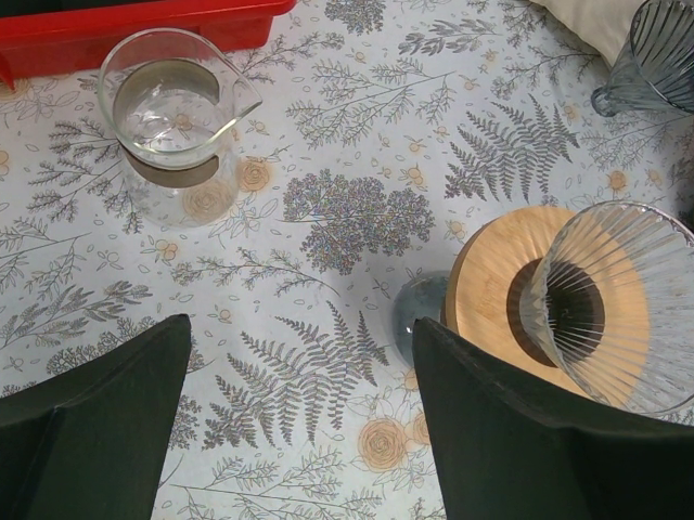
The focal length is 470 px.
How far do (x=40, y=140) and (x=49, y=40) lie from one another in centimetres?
8.5

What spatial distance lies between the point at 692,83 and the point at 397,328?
1.139 ft

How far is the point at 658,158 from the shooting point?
49.3 centimetres

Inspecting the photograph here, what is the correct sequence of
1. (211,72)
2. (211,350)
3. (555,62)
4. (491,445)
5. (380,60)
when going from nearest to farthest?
(491,445)
(211,72)
(211,350)
(380,60)
(555,62)

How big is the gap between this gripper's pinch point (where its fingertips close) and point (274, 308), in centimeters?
22.0

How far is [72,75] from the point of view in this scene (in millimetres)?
353

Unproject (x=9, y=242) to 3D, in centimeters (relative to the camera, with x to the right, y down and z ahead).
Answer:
(-24.7, -1.3, 32.0)

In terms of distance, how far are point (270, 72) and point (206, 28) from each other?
0.218ft

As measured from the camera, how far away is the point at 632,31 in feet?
1.303

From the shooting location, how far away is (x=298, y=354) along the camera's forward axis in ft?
1.186

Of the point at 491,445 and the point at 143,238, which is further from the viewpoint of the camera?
the point at 143,238

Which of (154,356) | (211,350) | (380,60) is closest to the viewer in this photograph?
(154,356)

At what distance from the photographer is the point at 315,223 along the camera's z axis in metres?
0.384

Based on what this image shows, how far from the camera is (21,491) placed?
0.190ft

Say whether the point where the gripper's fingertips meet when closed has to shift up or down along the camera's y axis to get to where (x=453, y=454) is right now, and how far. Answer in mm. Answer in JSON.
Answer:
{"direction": "down", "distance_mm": 25}

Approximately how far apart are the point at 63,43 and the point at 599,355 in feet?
1.299

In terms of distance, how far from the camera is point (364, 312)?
1.253 ft

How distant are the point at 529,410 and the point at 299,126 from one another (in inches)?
13.91

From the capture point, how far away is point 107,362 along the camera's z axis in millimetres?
97

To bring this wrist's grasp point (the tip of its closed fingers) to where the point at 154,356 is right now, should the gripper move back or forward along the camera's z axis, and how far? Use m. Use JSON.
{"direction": "back", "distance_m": 0.038}

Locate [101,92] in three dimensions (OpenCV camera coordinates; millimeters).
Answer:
(-127, -86, 230)

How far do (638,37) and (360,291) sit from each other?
0.331 m

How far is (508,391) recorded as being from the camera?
0.089 metres

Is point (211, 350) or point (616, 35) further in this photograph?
point (616, 35)

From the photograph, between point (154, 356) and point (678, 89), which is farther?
point (678, 89)

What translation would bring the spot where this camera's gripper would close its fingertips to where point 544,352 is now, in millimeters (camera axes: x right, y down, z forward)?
(110, 25, 85)

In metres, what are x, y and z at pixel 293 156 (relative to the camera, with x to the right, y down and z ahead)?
(-0.046, -0.087, 0.390)
